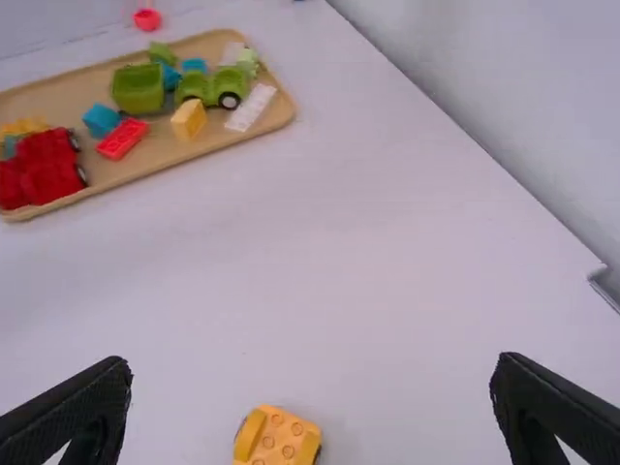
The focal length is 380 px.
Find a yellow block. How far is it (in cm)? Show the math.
Location: (188, 120)
Edges: (175, 133), (203, 105)
Span in the image = √((203 - 175)² + (133 - 105)²) = 40 px
Real span ≈ 5.1 cm
Depth = focal length × real span / span in the image = 380 × 5.1 / 40 = 48.4 cm
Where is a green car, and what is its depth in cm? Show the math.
Location: (225, 87)
Edges: (176, 88), (249, 88)
Span in the image = 249 - 176 = 73 px
Real span ≈ 9.7 cm
Depth = focal length × real span / span in the image = 380 × 9.7 / 73 = 50.5 cm
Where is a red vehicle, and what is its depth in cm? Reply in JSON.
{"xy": [44, 173], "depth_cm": 41.9}
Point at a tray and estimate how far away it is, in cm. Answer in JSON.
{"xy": [61, 97], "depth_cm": 54.8}
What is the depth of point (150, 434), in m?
0.297
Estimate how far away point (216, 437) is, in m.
0.294
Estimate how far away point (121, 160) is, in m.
0.468
